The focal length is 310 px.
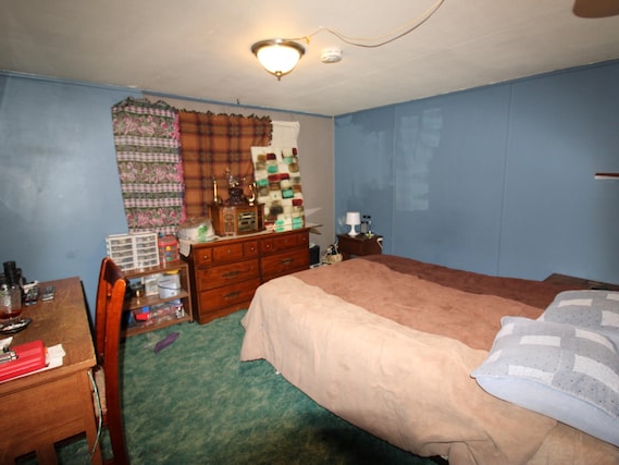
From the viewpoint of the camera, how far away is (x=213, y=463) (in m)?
1.74

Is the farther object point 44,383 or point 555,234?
point 555,234

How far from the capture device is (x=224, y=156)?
155 inches

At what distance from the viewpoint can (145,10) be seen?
1.69 m

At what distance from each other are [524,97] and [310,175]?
9.46 feet

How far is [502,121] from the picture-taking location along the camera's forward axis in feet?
10.8

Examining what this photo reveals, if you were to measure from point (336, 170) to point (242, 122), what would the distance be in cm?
182

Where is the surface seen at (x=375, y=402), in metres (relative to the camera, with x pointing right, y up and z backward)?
(0.35, -0.89, -1.63)

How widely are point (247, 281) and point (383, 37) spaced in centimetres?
279

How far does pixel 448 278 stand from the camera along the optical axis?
8.67 feet

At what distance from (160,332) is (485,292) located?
10.0ft

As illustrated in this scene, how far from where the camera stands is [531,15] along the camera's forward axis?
1.80m

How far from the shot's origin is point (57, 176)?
298 cm

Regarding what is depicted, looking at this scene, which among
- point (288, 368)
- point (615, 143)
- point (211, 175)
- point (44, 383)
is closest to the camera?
point (44, 383)

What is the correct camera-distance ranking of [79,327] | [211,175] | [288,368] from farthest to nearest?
[211,175] → [288,368] → [79,327]

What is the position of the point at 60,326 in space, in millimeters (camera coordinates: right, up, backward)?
(-1317, -495, -1683)

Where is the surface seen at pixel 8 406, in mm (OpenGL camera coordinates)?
(-1128, -653, -1197)

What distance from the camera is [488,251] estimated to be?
3.54 metres

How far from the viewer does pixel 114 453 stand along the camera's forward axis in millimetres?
1488

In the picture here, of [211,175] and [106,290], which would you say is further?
[211,175]

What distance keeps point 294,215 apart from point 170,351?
242 cm

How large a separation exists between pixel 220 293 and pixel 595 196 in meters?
3.82

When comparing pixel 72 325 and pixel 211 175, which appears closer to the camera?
pixel 72 325
